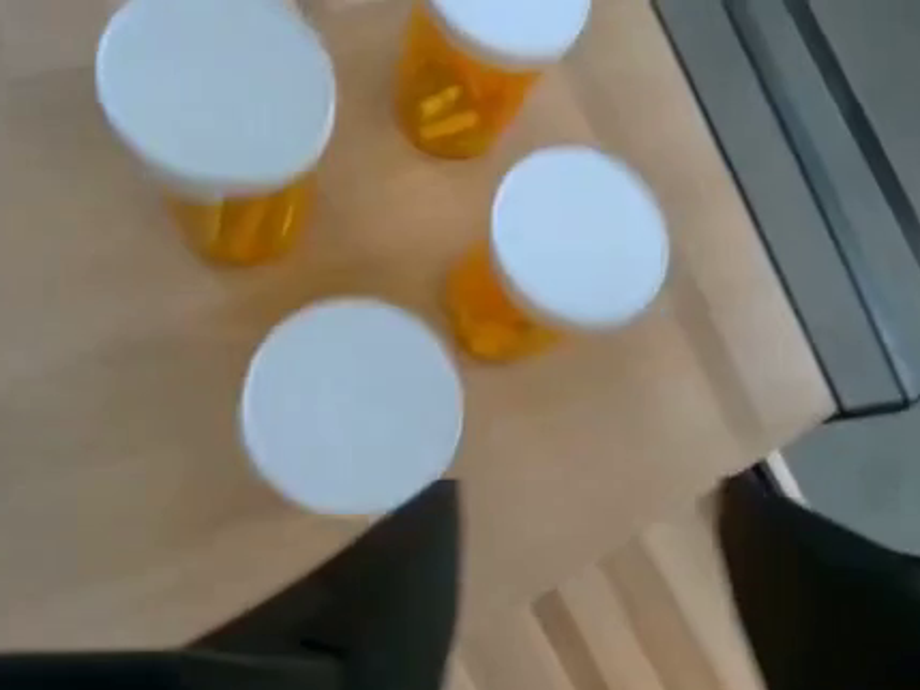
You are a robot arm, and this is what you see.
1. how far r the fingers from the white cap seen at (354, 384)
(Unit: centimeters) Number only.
6.2
